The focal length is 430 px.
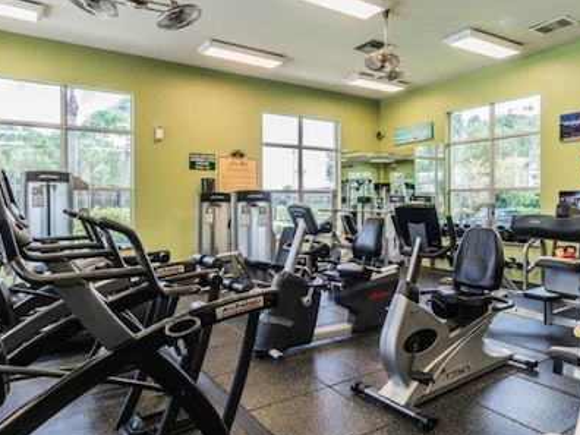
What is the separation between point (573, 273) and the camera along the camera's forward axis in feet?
9.17

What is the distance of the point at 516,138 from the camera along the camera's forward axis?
699 centimetres

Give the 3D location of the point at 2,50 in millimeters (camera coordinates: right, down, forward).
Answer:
(-3883, -2273, 6091)

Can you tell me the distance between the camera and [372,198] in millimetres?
8759

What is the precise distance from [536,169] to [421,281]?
2620mm

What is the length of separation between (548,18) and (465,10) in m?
1.18

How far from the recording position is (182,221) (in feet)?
24.4

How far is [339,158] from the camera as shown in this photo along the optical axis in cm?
923

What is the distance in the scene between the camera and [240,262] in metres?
2.85

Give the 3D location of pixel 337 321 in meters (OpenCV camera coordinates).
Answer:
(0.55, 1.16, 4.78)

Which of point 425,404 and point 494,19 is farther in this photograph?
point 494,19

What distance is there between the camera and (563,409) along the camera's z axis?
8.70 feet

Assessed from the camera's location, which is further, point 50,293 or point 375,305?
point 375,305

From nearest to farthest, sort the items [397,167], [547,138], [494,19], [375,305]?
[375,305]
[494,19]
[547,138]
[397,167]

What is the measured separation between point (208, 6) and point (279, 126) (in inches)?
136

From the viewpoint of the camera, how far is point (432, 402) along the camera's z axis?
9.25ft

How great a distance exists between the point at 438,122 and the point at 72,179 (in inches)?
252

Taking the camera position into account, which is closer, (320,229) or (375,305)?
(375,305)

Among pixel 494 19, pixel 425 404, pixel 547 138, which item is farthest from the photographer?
pixel 547 138

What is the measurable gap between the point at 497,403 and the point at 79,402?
2.78m

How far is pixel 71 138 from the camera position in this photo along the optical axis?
6.64 metres

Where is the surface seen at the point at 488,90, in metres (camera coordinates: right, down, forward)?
(3.51, -2.25, 7.31)

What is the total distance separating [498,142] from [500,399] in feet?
18.4
